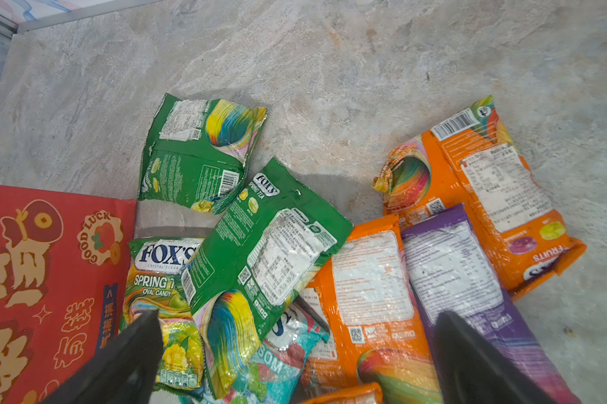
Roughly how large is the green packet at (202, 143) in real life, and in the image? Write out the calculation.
Real span ≈ 12.1 cm
Edge pixels: (189, 207), (211, 100)
Apparent span = √((211 - 189)² + (207 - 100)²) = 109 px
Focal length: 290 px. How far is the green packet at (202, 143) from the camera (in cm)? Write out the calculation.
Depth = focal length · real span / apparent span = 290 · 12.1 / 109 = 32.2 cm
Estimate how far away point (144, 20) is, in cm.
47.3
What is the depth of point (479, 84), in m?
0.282
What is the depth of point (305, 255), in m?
0.249
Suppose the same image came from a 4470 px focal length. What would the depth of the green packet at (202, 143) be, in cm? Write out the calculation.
Depth = focal length · real span / apparent span = 4470 · 12.1 / 109 = 496.2 cm
